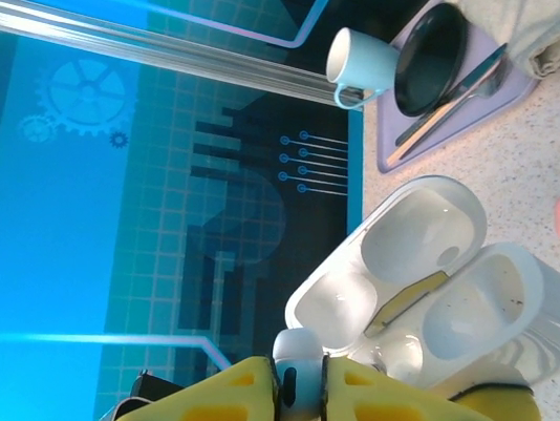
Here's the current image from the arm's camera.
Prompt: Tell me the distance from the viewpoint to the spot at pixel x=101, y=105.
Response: 721 mm

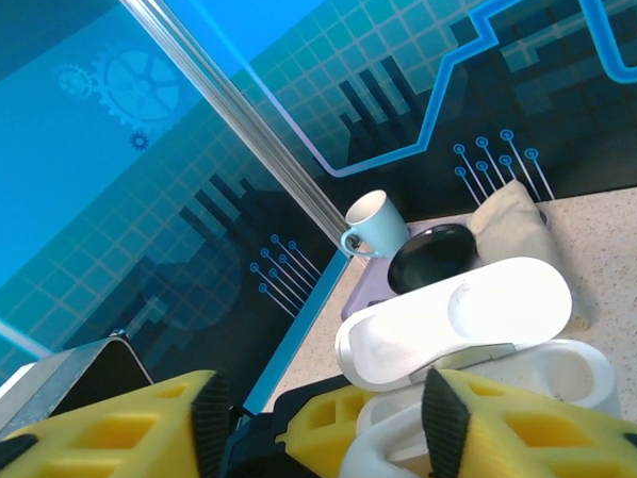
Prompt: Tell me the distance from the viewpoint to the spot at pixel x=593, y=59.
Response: 451 mm

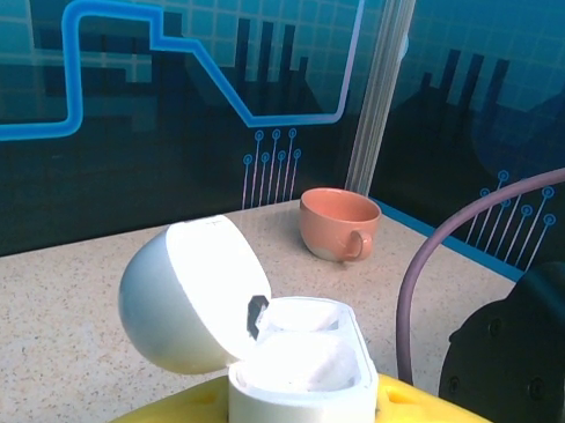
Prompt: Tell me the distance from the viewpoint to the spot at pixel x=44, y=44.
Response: 502 mm

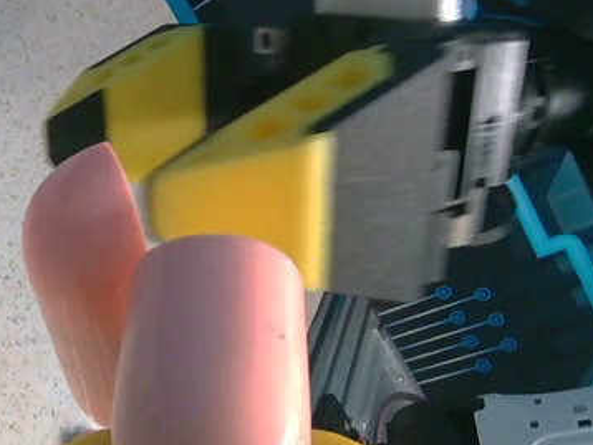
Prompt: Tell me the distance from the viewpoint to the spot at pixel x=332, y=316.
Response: 704 mm

